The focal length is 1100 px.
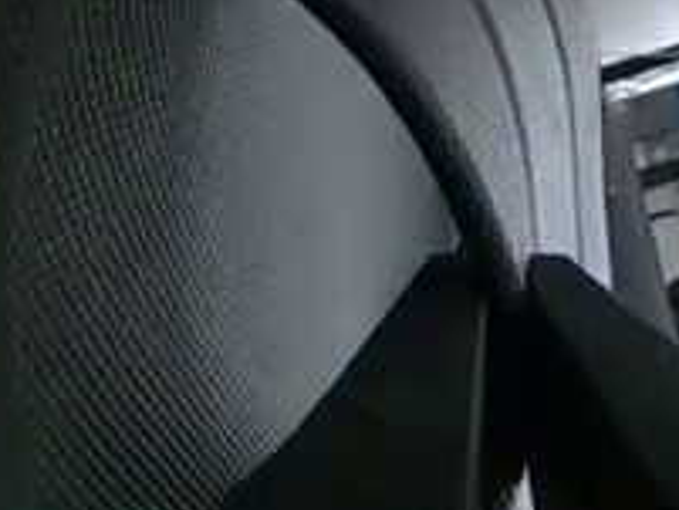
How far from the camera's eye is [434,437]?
70 mm

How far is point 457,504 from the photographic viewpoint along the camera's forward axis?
6.3 centimetres

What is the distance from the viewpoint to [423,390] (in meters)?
0.076

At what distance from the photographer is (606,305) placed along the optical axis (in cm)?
9.3

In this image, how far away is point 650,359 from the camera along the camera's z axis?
0.267 ft

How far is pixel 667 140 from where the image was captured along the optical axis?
3.227 meters

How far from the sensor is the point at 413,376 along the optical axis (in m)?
0.079
